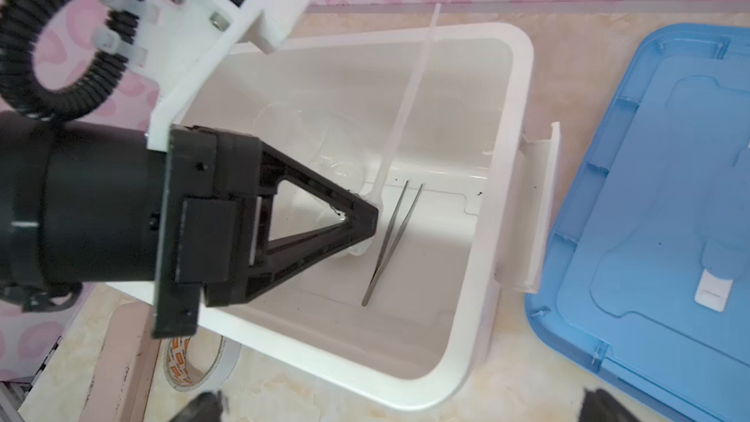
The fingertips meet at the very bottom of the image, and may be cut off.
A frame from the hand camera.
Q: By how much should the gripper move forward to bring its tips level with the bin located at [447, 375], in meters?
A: Roughly 0.066 m
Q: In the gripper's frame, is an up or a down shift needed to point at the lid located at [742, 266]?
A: Down
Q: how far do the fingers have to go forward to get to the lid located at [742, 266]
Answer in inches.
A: Roughly 6.9 in
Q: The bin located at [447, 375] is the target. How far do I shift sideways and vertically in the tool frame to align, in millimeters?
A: Right 25 mm, then down 68 mm
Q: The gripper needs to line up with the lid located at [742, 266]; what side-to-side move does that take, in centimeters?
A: Right 26.7 cm
